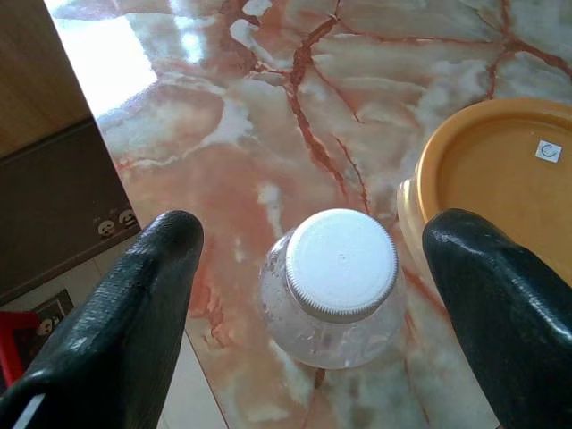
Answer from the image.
### Which is nearer in depth, the white cap located at (x=341, y=264) or the surface at (x=273, y=165)?
a. the white cap located at (x=341, y=264)
b. the surface at (x=273, y=165)
a

### Which sits further from the lens, the surface at (x=438, y=33) or the surface at (x=351, y=158)?
a. the surface at (x=351, y=158)
b. the surface at (x=438, y=33)
b

### How far does the surface at (x=525, y=16) sit from the white cap located at (x=341, y=264)?
a. 34.7 cm
b. 9.7 cm
c. 18.4 cm
d. 5.1 cm
a

### How far does the surface at (x=525, y=16) lie from the point of view of this shot?
a. 47.9 cm
b. 20.9 cm
c. 31.6 cm
c

